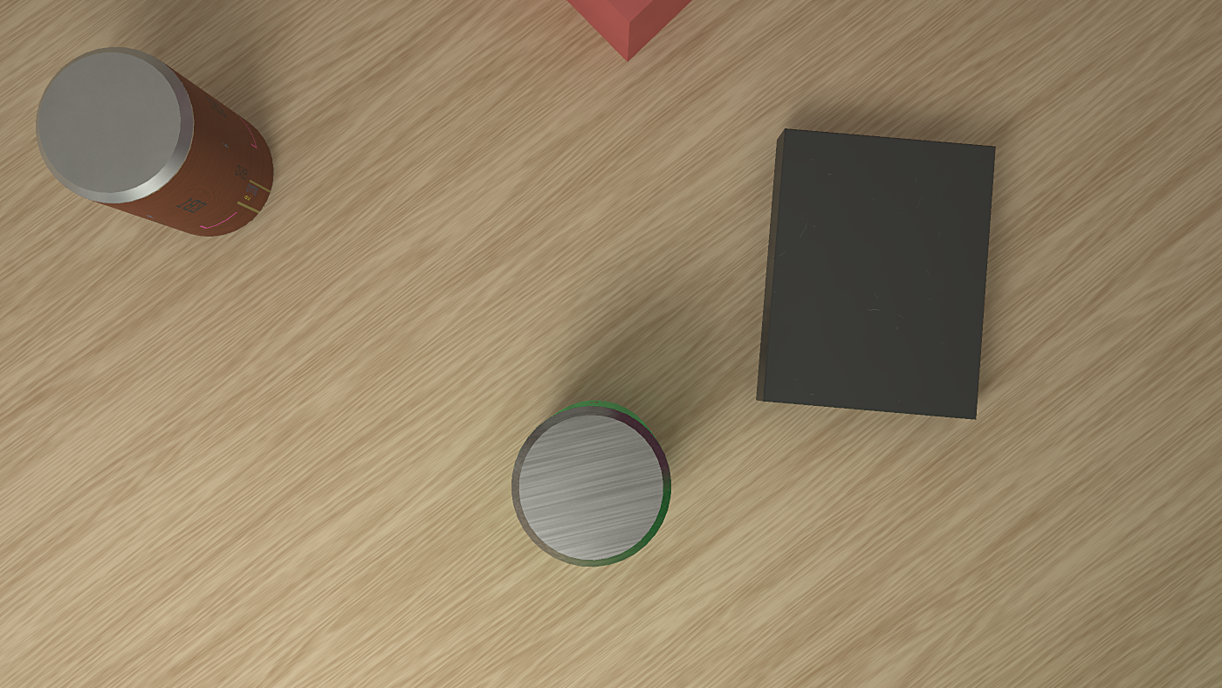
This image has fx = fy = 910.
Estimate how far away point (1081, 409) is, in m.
0.53
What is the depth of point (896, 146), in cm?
50.6
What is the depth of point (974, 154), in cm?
50.5
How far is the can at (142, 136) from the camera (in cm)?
44.6
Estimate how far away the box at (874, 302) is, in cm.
50.5
